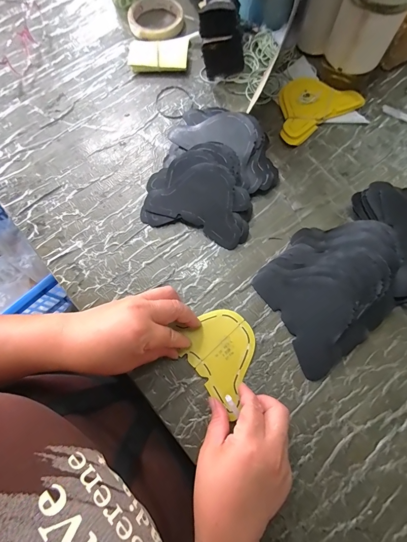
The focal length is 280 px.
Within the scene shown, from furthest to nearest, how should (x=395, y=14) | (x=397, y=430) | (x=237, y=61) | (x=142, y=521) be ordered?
(x=237, y=61)
(x=395, y=14)
(x=397, y=430)
(x=142, y=521)

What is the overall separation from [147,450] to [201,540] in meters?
0.11

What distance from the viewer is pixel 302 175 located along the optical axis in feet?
1.32

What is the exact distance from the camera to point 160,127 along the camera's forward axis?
17.02 inches

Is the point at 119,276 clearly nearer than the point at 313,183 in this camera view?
Yes

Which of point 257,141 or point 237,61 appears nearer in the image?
point 257,141

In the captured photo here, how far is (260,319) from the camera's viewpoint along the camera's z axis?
34.4 centimetres

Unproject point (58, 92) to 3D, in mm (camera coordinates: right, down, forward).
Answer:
(-231, -284, 451)

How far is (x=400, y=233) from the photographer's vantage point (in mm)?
345

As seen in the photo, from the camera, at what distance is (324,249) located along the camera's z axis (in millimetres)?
359

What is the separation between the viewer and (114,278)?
35.9cm

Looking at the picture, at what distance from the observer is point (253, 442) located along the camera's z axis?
0.793 ft

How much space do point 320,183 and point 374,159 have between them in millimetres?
89

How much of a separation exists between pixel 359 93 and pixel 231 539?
575mm

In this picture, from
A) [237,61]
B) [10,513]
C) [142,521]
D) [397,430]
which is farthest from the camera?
[237,61]

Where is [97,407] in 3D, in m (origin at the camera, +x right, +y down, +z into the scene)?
(-0.120, 0.156, 0.322)

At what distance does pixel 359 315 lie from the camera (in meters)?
0.33

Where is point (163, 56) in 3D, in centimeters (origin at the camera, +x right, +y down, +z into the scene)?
(-6.4, -34.2, 45.1)

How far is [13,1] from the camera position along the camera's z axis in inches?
19.99

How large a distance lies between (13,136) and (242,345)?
1.473 ft

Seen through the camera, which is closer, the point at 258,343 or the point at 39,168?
the point at 258,343

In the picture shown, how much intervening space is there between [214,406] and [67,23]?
0.66 meters

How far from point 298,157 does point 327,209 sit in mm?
90
